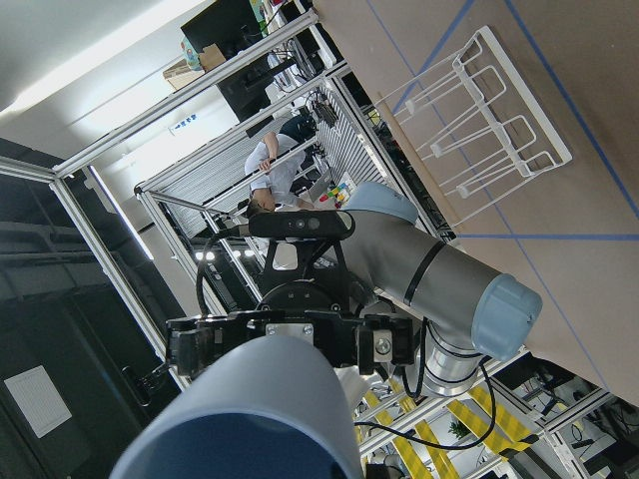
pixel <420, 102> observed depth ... 103.7 centimeters.
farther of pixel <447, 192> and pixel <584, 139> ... Pixel <447, 192>.
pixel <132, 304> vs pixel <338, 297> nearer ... Pixel <338, 297>.
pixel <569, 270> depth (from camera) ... 85.0 centimeters.
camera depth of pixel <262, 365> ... 16.0 centimeters.
